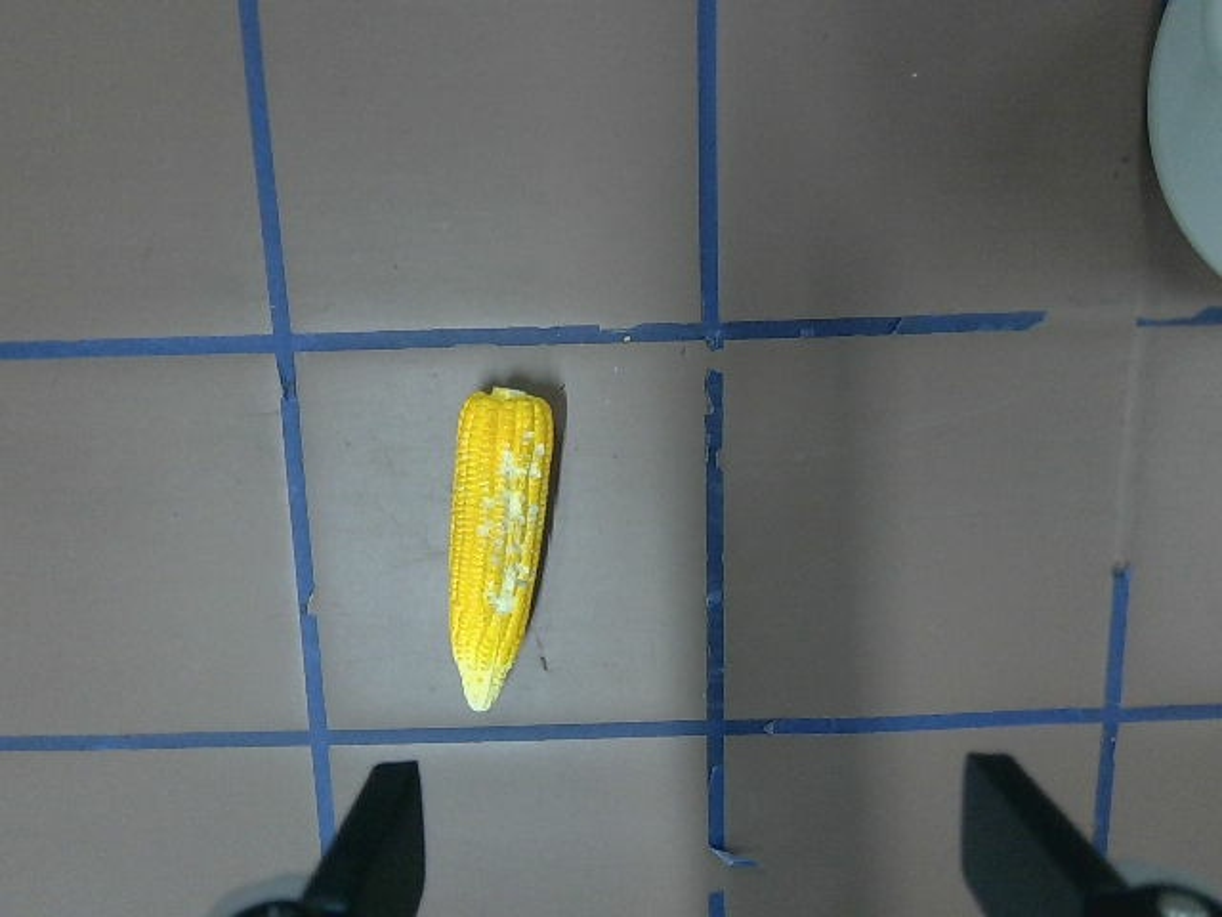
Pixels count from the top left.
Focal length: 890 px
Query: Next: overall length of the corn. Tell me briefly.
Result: It's about 184 millimetres long.
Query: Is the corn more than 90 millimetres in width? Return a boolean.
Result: False
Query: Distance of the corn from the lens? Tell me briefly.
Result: 464 millimetres or so.
